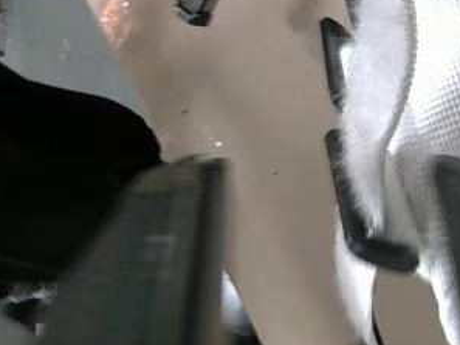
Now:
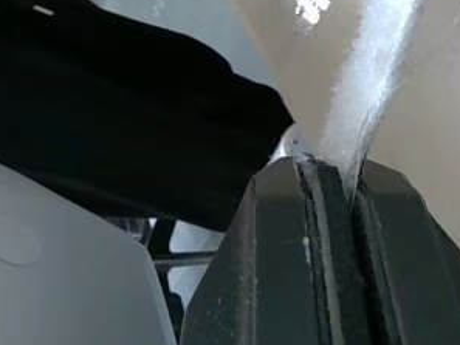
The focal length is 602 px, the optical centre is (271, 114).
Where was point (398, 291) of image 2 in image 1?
on the gripper
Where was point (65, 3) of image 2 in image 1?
out of view
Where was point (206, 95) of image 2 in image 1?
[127, 163]
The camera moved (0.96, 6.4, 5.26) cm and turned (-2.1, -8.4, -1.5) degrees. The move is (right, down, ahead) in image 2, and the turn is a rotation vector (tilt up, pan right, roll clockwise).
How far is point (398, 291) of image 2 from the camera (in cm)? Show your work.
Same point in image 1: it moves with the camera, so can't triangulate
Estimated depth ≈ 6.2 cm
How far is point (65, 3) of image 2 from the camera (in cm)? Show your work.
Same point in image 1: out of view, so can't triangulate
Estimated depth ≈ 80.2 cm
